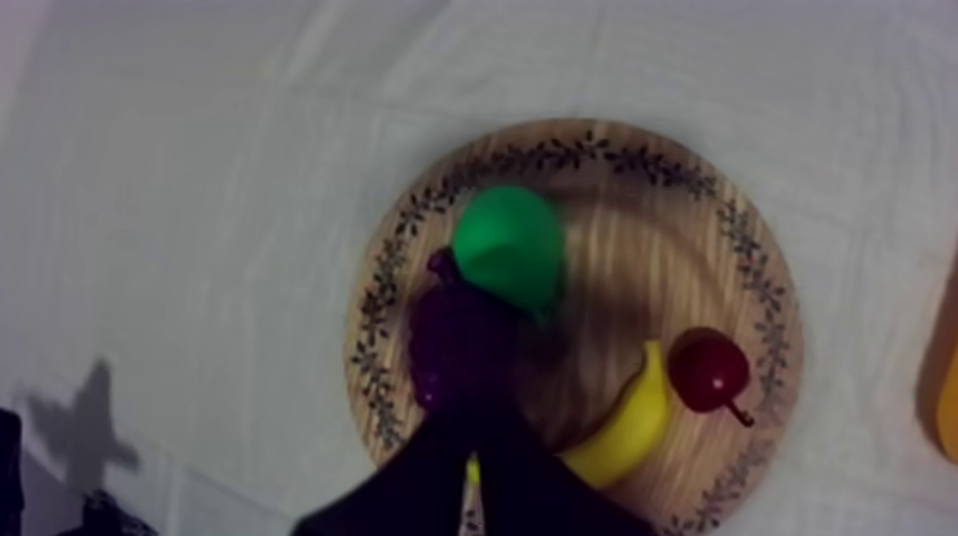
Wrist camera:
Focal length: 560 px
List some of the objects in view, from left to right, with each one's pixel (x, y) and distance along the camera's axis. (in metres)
- purple toy grapes: [462, 341], 0.324 m
- green toy fruit: [508, 243], 0.313 m
- yellow toy banana: [639, 421], 0.319 m
- round wooden plate: [660, 244], 0.349 m
- red toy cherry: [707, 369], 0.301 m

